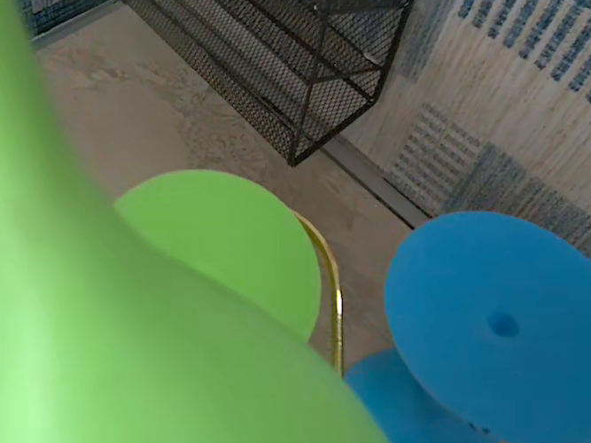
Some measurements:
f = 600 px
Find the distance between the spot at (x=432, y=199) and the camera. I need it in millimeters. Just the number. 678
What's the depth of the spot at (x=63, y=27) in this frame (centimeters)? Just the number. 73.5
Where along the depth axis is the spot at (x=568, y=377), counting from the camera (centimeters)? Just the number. 19.8
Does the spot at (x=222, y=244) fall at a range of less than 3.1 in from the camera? no
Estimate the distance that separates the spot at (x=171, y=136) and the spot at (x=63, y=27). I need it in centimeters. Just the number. 23.4
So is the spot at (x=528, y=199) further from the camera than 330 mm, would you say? yes
